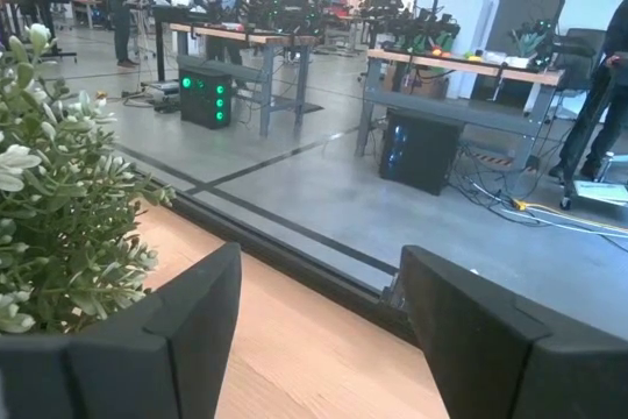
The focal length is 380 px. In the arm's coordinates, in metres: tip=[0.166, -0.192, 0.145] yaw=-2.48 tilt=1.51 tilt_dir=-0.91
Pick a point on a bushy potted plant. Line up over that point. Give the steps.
Bushy potted plant: at (31, 260)
Going straight down, the gripper lands: below the image
Offset right in the image ≈ -0.098 m
Offset up in the image ≈ 0.019 m
Image right, in the arm's axes = (cos(yaw), sin(yaw)) = (cos(-2.48), sin(-2.48)) = (-0.789, -0.614)
Image up, in the arm's axes = (-sin(yaw), cos(yaw)) = (0.614, -0.789)
Move = offset right · image right + offset up · image up = -0.098 · (-0.789, -0.614) + 0.019 · (0.614, -0.789) = (0.089, 0.045) m
New position = tip + move = (0.166, -0.192) + (0.089, 0.045) = (0.255, -0.147) m
Length of the move = √(0.089² + 0.045²) = 0.100 m
Already lined up (within 0.02 m)? 0.100 ≥ 0.02, so no
